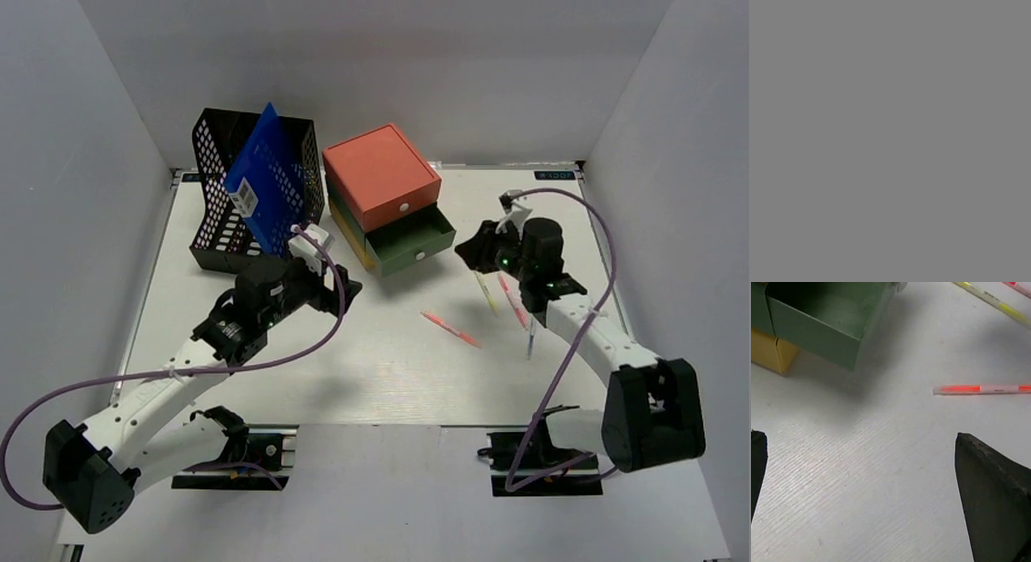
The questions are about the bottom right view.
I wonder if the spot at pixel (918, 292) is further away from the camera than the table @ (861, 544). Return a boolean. True
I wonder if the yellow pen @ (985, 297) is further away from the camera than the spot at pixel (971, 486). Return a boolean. True
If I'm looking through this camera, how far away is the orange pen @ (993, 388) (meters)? I'd estimate 0.43 m.
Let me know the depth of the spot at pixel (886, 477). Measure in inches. 15 in from the camera.
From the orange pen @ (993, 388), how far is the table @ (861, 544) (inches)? Looks like 9 in.
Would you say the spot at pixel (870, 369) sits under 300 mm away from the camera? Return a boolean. False
